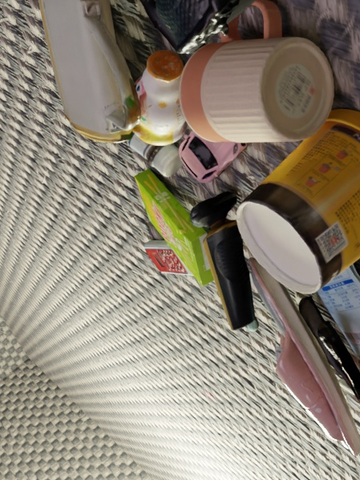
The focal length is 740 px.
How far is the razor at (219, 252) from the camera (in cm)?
84.6
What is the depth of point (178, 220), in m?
0.932
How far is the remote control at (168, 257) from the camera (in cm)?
108.7
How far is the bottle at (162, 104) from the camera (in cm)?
74.8
